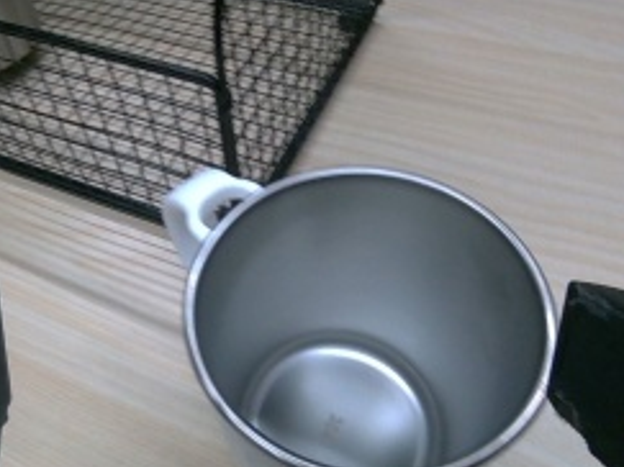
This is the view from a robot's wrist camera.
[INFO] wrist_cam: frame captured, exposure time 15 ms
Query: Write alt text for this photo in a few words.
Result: Empty metal mug beside a black wire basket
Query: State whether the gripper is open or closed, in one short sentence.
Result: The gripper is open, with its dark jaws far apart at the left and right edges.
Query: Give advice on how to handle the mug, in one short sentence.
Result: Grip it by the handle or rim and keep it clear of the wire basket when lifting.
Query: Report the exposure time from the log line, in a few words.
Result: 15 ms
Query: Where along the depth axis is the steel mug at (371, 357), counting from the camera?
Result: 20.5 centimeters
Query: At what distance from the camera does the point at (70, 365) appear?
Result: 22.8 centimeters
Query: What's the range from the camera to the point at (504, 80)?
Result: 34.1 centimeters
